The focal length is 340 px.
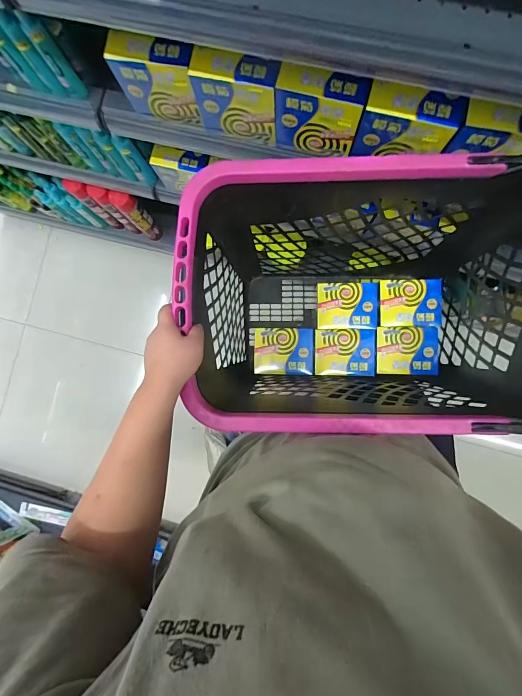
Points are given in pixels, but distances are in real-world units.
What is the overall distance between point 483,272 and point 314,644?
0.68 m

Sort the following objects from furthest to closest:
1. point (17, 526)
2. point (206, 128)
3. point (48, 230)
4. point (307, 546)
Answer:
point (48, 230)
point (17, 526)
point (206, 128)
point (307, 546)

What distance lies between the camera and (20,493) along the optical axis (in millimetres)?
1274

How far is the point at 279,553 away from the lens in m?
0.22

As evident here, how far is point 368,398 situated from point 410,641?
0.41m

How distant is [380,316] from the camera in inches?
29.54

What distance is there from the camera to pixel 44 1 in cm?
44.9

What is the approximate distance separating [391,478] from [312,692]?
0.580 feet

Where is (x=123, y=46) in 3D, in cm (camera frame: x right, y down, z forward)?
(-20.4, -44.7, 50.0)

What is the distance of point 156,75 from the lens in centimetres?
51.8

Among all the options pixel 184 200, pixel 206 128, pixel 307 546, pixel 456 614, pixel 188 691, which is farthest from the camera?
pixel 206 128

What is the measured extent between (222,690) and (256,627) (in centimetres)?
2.9

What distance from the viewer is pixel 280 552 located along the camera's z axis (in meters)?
0.22

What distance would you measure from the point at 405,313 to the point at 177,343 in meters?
0.53

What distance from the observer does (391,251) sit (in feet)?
2.41

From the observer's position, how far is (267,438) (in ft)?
1.64

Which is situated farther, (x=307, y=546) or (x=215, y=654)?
(x=307, y=546)

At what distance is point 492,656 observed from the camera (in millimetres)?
165

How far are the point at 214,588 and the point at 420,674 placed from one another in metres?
0.11

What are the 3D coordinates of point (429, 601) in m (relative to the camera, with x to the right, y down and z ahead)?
(0.095, 0.143, 0.190)

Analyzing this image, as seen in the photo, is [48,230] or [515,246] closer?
[515,246]

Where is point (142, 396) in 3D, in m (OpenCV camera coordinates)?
(-0.138, 0.056, 0.392)

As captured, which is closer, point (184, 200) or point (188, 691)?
point (188, 691)
